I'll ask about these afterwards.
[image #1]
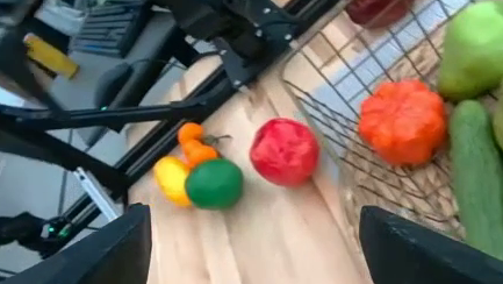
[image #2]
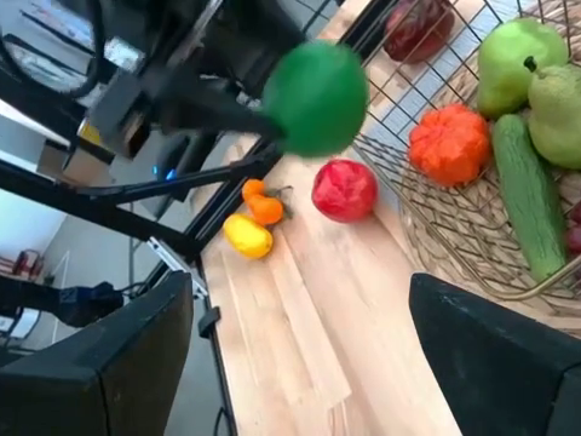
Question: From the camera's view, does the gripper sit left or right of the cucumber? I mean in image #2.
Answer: Left

